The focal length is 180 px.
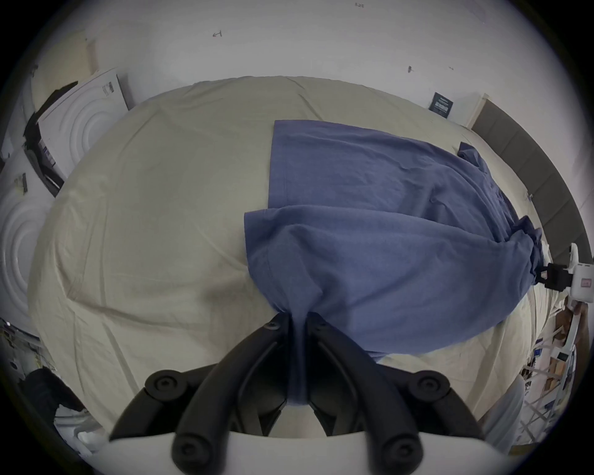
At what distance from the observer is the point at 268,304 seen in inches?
5.29

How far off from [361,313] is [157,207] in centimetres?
24.7

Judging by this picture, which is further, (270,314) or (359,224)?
(359,224)

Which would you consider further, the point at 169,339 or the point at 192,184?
the point at 192,184

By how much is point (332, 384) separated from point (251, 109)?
17.05 inches

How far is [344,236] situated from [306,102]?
37.1 cm

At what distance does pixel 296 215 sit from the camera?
15.7cm

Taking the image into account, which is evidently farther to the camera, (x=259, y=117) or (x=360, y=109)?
(x=360, y=109)

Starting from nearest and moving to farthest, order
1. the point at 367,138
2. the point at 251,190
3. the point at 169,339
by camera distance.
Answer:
the point at 169,339
the point at 251,190
the point at 367,138

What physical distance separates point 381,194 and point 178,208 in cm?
24.1

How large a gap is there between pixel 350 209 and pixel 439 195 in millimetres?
172

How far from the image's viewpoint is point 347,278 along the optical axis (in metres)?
0.131

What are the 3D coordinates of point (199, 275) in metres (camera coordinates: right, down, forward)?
(-0.088, 0.033, 0.140)

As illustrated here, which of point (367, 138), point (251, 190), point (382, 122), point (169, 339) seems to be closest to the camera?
point (169, 339)

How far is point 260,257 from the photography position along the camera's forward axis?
14.5 centimetres

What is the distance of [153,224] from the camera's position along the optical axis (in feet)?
0.524

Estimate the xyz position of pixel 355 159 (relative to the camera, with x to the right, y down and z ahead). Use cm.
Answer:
(8.3, -11.2, 22.6)

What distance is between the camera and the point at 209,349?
111mm

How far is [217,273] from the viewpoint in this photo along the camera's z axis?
0.468 feet

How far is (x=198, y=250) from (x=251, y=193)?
0.082 m

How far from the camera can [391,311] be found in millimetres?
127

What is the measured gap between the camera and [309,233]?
144 millimetres

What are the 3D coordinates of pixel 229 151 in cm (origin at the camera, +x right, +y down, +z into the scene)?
(-9.8, -12.5, 22.2)
